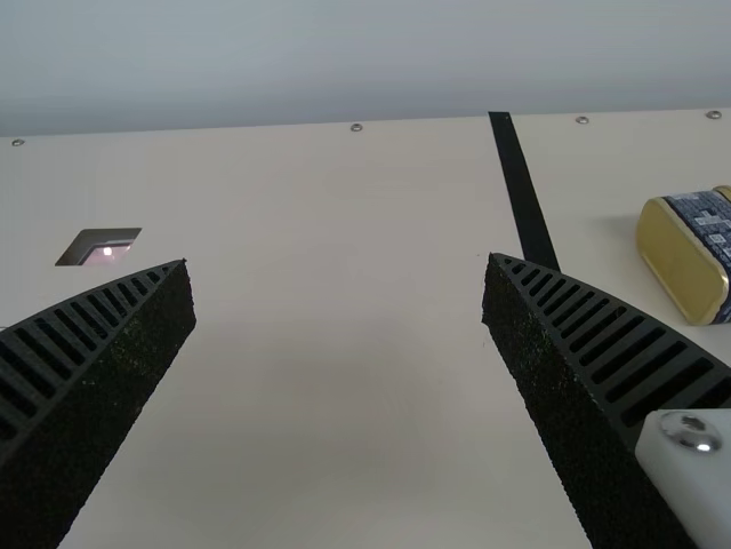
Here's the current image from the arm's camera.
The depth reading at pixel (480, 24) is 0.501 metres.
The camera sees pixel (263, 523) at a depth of 0.237 metres.
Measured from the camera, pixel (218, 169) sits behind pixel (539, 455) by 0.235 metres.
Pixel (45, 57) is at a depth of 0.554 metres.
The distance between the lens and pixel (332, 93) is 0.563 metres.
